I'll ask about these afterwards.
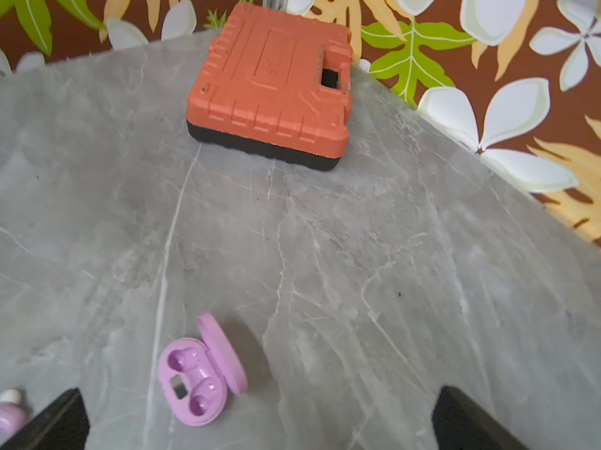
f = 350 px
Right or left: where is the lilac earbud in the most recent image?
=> left
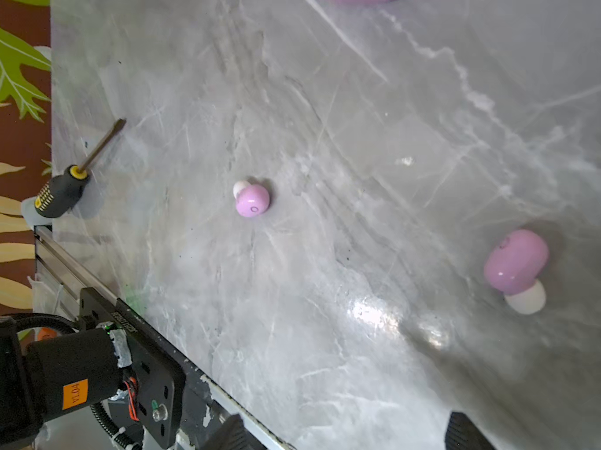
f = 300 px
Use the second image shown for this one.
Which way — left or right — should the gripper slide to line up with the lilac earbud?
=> right
